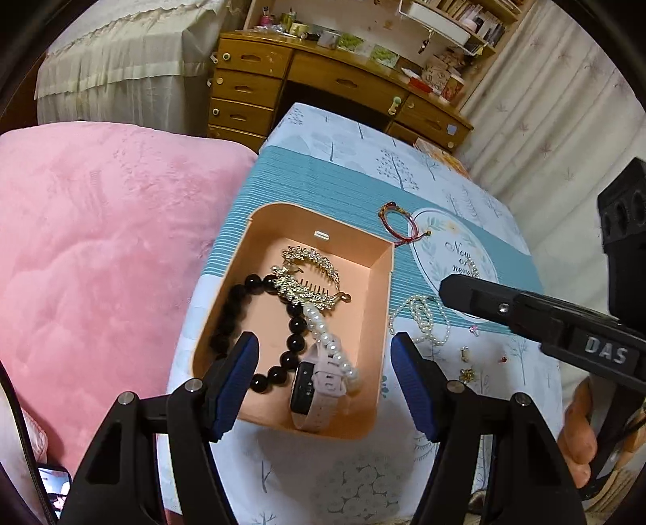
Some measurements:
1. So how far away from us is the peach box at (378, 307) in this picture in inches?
8 inches.
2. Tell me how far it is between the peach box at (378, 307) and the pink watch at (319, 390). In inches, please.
4 inches.
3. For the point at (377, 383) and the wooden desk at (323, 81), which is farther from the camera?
The wooden desk at (323, 81).
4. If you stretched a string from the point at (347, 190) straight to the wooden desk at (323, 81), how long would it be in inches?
32 inches.
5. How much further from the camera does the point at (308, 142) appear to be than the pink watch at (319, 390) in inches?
9 inches.
